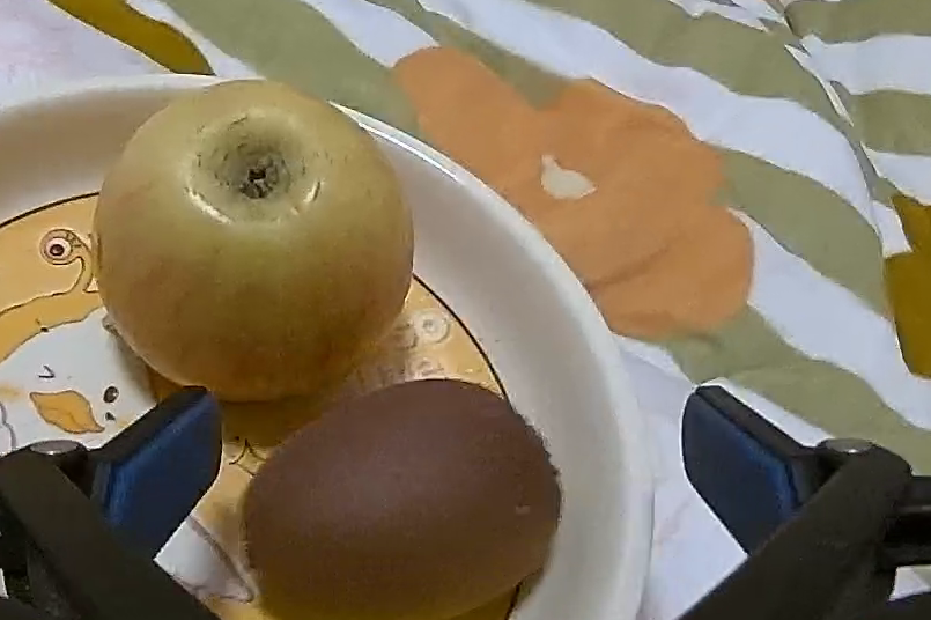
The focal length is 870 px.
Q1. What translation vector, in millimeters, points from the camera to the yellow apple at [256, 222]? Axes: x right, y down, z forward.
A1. [-37, 4, 169]

